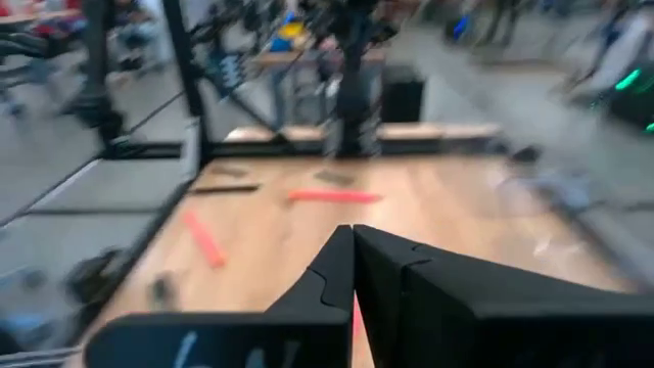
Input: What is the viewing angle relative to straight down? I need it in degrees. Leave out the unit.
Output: 58
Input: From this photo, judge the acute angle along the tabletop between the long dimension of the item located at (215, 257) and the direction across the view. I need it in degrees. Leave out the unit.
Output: 53
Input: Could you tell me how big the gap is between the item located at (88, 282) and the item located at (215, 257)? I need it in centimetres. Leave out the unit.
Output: 11
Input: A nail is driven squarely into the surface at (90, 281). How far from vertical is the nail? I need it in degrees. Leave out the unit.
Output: 84
